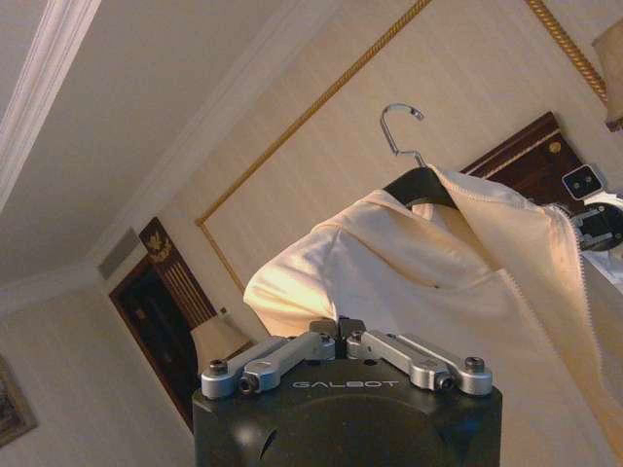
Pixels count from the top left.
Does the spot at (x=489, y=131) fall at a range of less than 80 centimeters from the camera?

No

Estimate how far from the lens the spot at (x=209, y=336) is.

I'd estimate 268 centimeters.

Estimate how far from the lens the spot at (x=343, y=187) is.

The spot at (x=343, y=187) sits about 227 centimeters away.

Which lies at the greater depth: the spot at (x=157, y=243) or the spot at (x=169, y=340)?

The spot at (x=169, y=340) is the more distant one.

